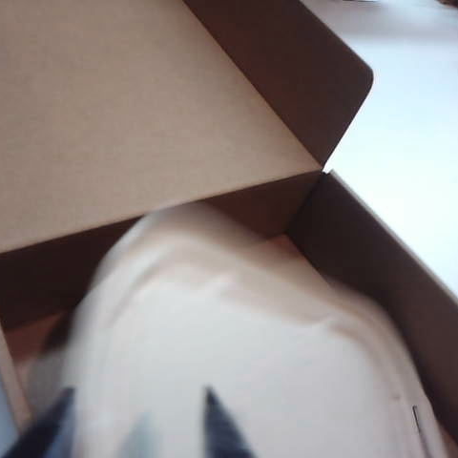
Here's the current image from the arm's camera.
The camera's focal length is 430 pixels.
[request] After going 70 mm forward, am I still short of the lid at [70, 116]?
A) Yes
B) No
[reply] A
[request] In the image, to point at the lid at [70, 116], up or down for the end effector?
A) up
B) down
[reply] A
[request] sideways offset the lid at [70, 116] vs gripper
A) right 51 mm
B) left 51 mm
[reply] B
